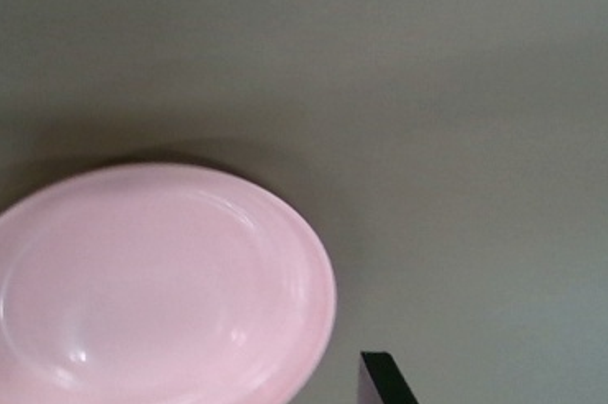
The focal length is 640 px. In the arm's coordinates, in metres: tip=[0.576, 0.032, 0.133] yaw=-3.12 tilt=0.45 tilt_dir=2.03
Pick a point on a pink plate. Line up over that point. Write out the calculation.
Pink plate: at (143, 307)
Spot straight below the gripper: (124, 121)
Gap right in the image ≈ 0.002 m
Gap up in the image ≈ -0.109 m
Image right, in the arm's axes = (cos(yaw), sin(yaw)) = (cos(-3.12), sin(-3.12)) = (-1.000, -0.022)
Image up, in the arm's axes = (-sin(yaw), cos(yaw)) = (0.022, -1.000)
Move = gap right * image right + gap up * image up = 0.002 * (-1.000, -0.022) + (-0.109) * (0.022, -1.000) = (-0.004, 0.109) m
Goal = tip + move = (0.576, 0.032) + (-0.004, 0.109) = (0.572, 0.141) m
Length of the move = sqrt((-0.004)^2 + 0.109^2) = 0.109 m
Lined up before moving (within 0.02 m)? 0.109 >= 0.02, so no
